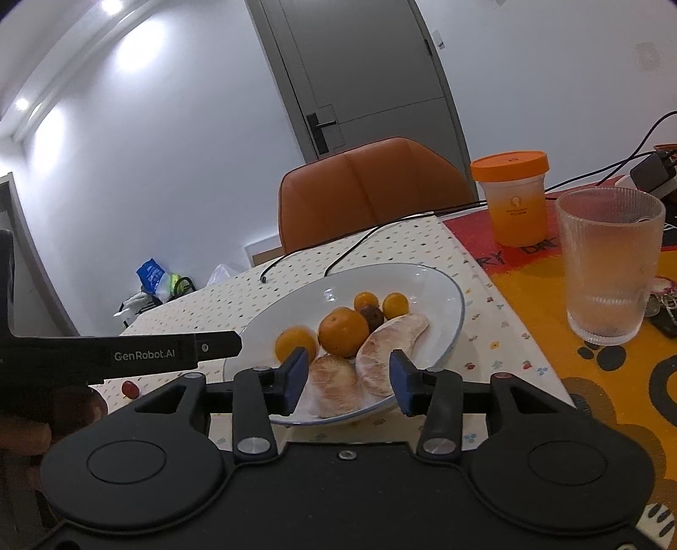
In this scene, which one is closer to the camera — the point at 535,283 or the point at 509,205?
the point at 535,283

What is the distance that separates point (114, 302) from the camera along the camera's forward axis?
2.045 metres

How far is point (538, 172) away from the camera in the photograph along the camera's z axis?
299 millimetres

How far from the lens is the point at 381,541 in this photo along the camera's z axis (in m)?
0.034

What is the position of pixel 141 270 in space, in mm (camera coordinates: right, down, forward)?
(-1313, -60, 1714)

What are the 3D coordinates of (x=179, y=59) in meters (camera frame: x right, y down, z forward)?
(-1.019, -1.343, 1.364)

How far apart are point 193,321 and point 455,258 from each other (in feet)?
1.369

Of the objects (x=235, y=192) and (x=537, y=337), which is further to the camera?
(x=235, y=192)

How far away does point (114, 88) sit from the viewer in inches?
54.66

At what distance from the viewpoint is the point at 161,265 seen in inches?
75.41

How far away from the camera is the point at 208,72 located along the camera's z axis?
1.423 meters

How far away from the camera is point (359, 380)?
0.707 feet

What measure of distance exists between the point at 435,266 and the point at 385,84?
4.969 feet

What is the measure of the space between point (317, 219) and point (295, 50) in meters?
1.351

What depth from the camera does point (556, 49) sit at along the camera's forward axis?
52.9cm

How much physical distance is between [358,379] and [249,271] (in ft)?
1.513

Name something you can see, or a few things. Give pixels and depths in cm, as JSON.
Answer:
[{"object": "white plate", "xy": [449, 292], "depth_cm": 25.1}]

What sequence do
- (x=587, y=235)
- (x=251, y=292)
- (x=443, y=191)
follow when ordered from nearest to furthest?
1. (x=587, y=235)
2. (x=251, y=292)
3. (x=443, y=191)
